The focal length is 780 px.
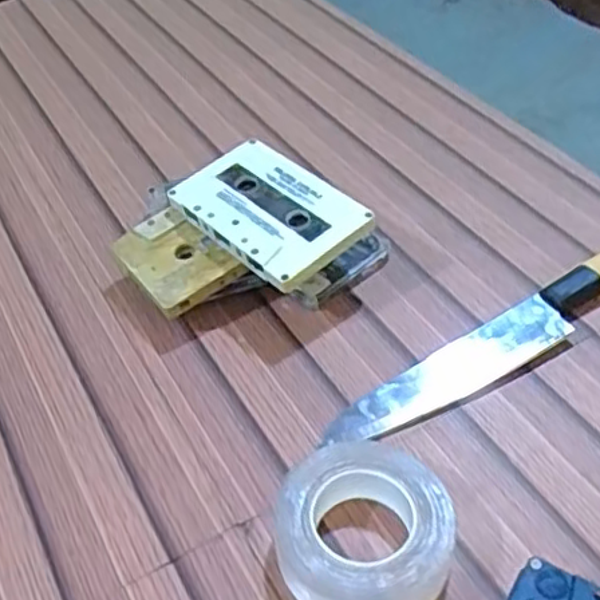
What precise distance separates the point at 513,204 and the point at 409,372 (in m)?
0.16

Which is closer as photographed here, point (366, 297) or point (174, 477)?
point (174, 477)

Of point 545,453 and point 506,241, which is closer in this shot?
point 545,453

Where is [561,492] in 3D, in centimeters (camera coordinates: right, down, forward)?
(11.1, 8.1, 32.8)

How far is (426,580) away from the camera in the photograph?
0.29 meters

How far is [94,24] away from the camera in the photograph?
0.73 m

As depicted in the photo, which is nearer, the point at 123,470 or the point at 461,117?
the point at 123,470

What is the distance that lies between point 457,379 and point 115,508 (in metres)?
0.17

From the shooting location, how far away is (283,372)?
383mm

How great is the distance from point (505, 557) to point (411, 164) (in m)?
0.29

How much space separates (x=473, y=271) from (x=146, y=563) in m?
0.23

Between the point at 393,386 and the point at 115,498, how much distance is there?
0.14m

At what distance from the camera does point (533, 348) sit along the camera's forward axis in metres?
0.38

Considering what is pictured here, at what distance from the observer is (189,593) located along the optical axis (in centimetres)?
30.4

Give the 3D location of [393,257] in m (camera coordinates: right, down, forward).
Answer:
(0.052, -0.024, 0.437)

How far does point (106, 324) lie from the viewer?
414 mm

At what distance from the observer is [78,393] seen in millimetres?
380

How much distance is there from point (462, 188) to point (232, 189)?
157 millimetres

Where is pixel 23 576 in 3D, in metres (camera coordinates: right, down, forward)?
(-0.111, 0.111, 0.310)

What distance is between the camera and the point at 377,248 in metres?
0.43

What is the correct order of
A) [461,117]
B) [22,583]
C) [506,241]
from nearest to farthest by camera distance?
[22,583] < [506,241] < [461,117]

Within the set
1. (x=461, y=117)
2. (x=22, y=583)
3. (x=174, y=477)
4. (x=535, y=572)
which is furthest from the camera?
(x=461, y=117)

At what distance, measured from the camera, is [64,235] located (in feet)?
1.56
